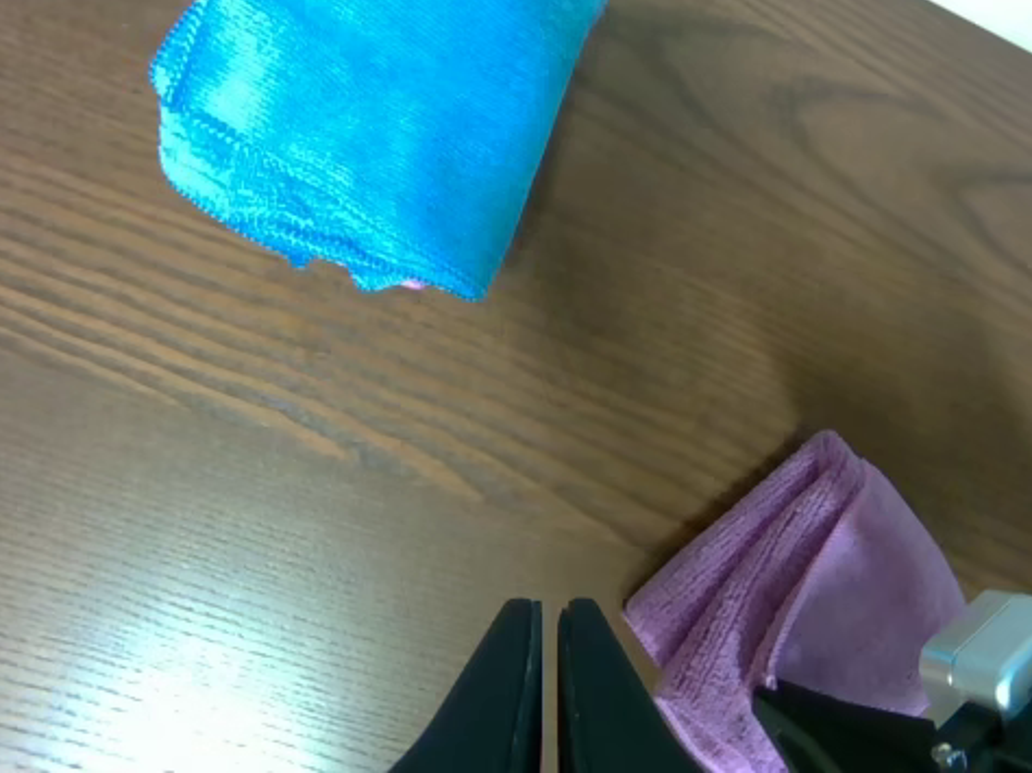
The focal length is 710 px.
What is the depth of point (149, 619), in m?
0.297
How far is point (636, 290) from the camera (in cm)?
35.8
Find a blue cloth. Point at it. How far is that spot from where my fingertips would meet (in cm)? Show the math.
Where the fingertips would meet: at (539, 632), depth ≈ 9.5 cm
Blue cloth: at (362, 99), depth ≈ 24.6 cm
Forward = object depth − fingertip depth = 24.6 − 9.5 = 15.1 cm
Right of the fingertips ≈ -6.3 cm
Down from the fingertips ≈ -13.2 cm
Total distance = √(forward² + right² + down²) = √(15.1² + (-6.3)² + (-13.2)²) = 21.0 cm
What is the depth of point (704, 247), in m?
0.369
